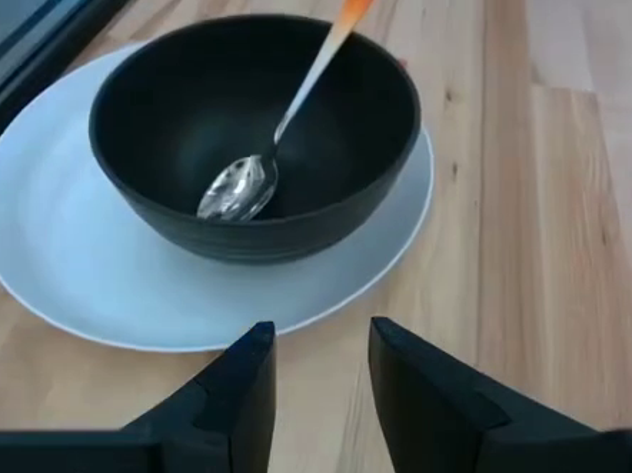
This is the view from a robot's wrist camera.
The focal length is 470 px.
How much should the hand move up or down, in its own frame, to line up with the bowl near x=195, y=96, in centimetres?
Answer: Move the gripper 5.3 cm up.
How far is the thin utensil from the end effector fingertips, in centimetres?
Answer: Close to 14.0 cm.
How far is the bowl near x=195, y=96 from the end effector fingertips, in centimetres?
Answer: Close to 20.5 cm.
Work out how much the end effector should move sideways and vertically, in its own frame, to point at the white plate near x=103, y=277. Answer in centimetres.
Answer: Shift 10.2 cm left and 3.6 cm down.
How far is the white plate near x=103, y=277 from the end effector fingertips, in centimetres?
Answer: Close to 16.7 cm.
